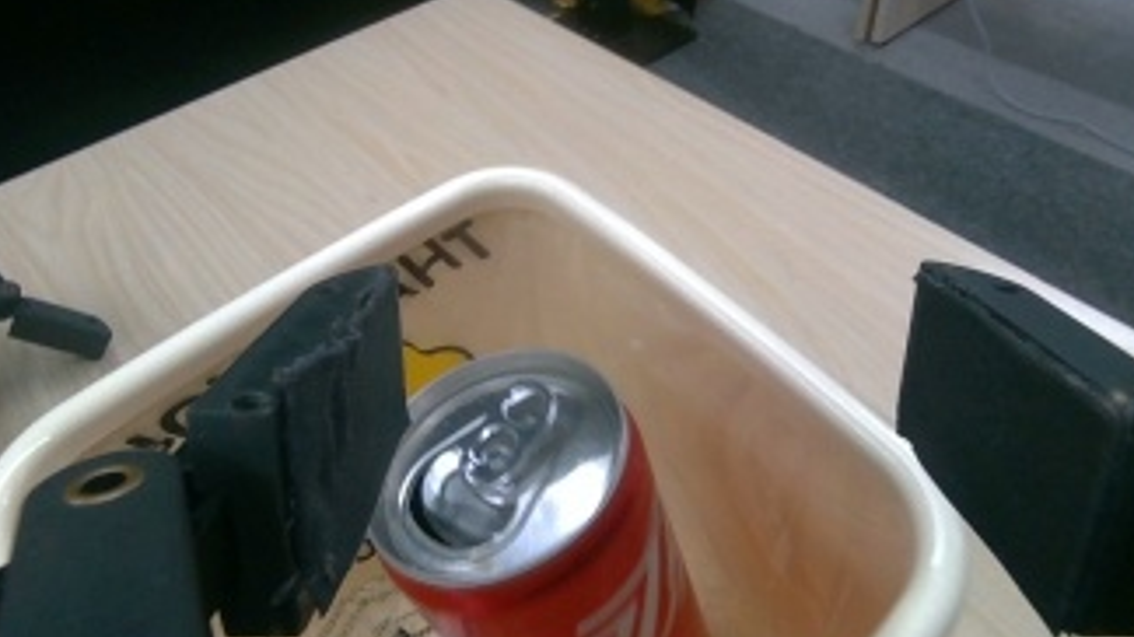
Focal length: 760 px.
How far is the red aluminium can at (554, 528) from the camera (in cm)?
14.5
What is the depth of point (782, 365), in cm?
16.7
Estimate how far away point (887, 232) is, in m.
0.400
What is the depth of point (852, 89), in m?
1.573
